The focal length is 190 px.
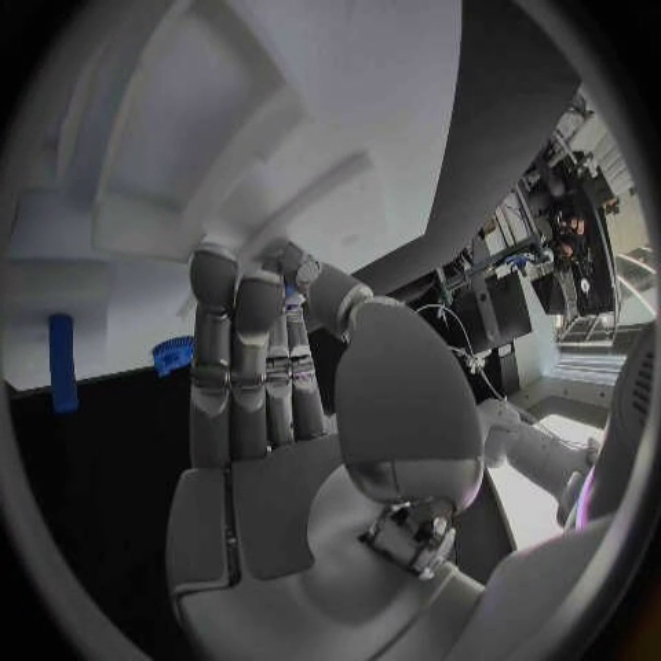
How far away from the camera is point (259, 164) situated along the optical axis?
0.200 feet

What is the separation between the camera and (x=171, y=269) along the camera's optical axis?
0.278 feet

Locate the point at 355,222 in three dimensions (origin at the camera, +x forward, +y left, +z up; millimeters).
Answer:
(126, -23, 63)

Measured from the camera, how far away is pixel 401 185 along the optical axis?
4.05 inches

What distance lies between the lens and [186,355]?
189 mm

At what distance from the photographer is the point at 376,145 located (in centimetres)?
7.0

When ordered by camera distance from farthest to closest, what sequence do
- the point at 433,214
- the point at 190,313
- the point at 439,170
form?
the point at 433,214 → the point at 190,313 → the point at 439,170

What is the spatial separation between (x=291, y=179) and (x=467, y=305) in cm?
131.1

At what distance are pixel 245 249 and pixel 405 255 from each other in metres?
0.253

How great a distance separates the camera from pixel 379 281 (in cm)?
37.9

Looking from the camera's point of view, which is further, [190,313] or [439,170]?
[190,313]

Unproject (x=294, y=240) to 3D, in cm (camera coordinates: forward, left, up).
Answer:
(11.6, 2.0, 4.7)

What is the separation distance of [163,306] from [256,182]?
0.110m

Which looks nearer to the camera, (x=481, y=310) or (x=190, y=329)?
(x=190, y=329)

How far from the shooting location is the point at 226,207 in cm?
7.1

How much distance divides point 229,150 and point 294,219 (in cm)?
5.1

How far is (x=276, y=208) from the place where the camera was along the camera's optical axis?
0.088 m

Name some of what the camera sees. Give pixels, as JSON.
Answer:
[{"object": "blue peg", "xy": [61, 364]}]
